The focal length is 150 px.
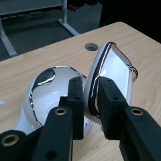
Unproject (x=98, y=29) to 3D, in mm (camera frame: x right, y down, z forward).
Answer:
(75, -211, 602)

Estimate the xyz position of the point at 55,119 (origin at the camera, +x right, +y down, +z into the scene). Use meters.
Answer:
(-0.011, 0.017, 0.065)

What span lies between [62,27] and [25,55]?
4.834ft

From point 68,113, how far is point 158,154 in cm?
3.9

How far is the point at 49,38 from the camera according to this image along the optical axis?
161.0cm

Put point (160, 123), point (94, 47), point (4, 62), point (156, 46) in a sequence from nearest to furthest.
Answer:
point (160, 123) → point (4, 62) → point (94, 47) → point (156, 46)

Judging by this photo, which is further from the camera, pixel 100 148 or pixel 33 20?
pixel 33 20

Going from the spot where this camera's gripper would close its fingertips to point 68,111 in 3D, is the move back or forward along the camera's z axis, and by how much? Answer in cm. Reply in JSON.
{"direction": "back", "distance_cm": 4.4}

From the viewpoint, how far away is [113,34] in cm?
58.4

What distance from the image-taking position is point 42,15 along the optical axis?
196.3 centimetres

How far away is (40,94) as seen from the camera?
28.1 centimetres

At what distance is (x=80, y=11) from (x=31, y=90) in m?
2.175

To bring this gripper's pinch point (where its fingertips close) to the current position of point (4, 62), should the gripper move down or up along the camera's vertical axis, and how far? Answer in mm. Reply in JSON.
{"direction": "up", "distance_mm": 62}

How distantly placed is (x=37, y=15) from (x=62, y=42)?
170.3 cm

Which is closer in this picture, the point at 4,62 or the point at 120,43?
the point at 4,62

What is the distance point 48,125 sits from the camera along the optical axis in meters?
0.061

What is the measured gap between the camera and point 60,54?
470 mm

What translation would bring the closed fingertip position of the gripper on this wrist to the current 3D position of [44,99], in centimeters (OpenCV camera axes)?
(-8.1, 3.2, 18.6)

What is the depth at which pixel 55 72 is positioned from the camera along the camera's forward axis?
27.8 centimetres

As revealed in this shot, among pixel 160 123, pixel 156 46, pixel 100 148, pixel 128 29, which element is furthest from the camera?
pixel 128 29

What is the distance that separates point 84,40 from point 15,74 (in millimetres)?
274

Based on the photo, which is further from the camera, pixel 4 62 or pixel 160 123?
pixel 4 62

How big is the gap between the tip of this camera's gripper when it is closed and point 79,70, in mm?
321

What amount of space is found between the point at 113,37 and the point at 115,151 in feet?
1.385

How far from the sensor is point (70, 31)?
5.638 ft

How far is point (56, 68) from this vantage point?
0.279 metres

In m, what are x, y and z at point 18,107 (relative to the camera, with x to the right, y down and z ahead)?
(-0.145, 0.062, 0.334)
